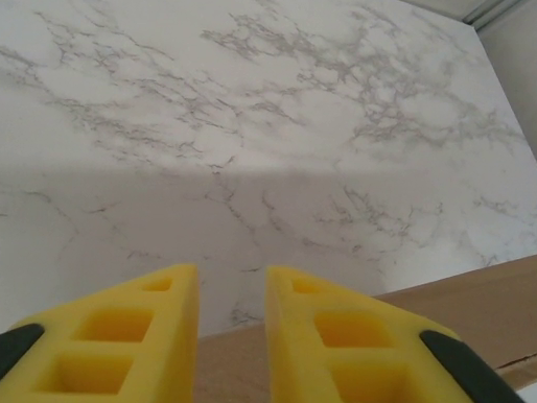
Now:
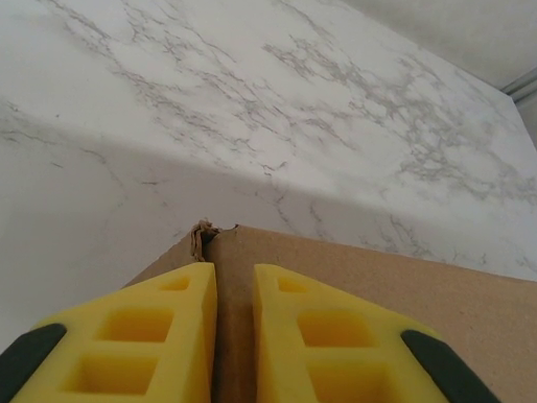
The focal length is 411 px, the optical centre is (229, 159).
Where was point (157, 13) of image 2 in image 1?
[83, 23]
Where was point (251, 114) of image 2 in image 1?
[194, 113]
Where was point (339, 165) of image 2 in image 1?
[289, 146]
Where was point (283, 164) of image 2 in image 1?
[231, 159]
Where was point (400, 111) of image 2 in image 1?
[353, 71]
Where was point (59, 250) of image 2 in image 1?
[17, 297]
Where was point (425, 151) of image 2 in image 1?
[380, 110]
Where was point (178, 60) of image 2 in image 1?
[111, 72]
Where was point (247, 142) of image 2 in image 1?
[192, 145]
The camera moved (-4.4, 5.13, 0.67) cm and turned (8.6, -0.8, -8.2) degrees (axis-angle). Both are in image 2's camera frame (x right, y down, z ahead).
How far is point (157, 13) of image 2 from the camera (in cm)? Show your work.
In image 1: (83, 23)
Lens distortion: small
Without the rotation = (83, 23) rotated by (-8.6, 0.8, 8.2) degrees = (111, 71)
Disparity in y = 71 - 13 = 58 px
Pixels from centre = 71 - 159 = -88 px
Depth = (focal length · move down - pixels from centre · move ahead) / disparity = (411 · 5.13 - (-88) · 0.67) / 58 = (2108.43 - (-58.96)) / 58 = 2167.39 / 58 = 37.4 cm
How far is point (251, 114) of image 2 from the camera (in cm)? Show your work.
In image 1: (194, 113)
Lens distortion: small
Without the rotation = (194, 113) rotated by (-8.6, 0.8, 8.2) degrees = (202, 171)
Disparity in y = 171 - 114 = 57 px
Pixels from centre = 171 - 159 = 12 px
Depth = (focal length · move down - pixels from centre · move ahead) / disparity = (411 · 5.13 - 12 · 0.67) / 57 = (2108.43 - 8.04) / 57 = 2100.39 / 57 = 36.8 cm
